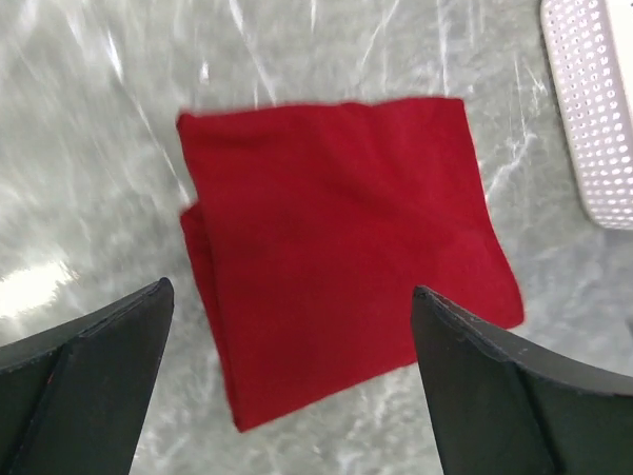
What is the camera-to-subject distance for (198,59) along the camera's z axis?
0.301m

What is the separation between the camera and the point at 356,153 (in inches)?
13.67

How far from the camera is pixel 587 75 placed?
1.492 ft

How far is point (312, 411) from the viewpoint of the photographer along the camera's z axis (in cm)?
32.1

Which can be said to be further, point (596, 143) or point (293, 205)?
point (596, 143)

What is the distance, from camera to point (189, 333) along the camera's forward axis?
0.930 ft

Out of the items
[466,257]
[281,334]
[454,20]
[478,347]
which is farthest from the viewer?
[454,20]

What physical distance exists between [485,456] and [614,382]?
0.033 meters

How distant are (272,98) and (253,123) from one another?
0.035 m

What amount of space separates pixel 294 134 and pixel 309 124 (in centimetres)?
1.6

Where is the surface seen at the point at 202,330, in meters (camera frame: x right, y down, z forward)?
(-0.080, 0.065, 0.288)

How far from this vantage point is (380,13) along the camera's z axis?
384mm

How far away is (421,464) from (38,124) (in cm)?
40.0

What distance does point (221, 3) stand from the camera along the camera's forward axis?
31.3 cm

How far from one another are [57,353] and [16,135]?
0.744 feet

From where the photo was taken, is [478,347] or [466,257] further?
[466,257]

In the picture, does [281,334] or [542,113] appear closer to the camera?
[281,334]

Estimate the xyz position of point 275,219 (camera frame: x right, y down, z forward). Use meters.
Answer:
(-0.031, -0.013, 0.308)

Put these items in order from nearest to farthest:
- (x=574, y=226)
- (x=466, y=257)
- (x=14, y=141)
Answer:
(x=14, y=141)
(x=466, y=257)
(x=574, y=226)

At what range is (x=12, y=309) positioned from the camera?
0.780 feet

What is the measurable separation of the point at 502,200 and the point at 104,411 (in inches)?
17.07

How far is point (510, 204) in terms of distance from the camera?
447mm

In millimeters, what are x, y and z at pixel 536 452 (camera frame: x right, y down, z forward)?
(36, 35, 67)
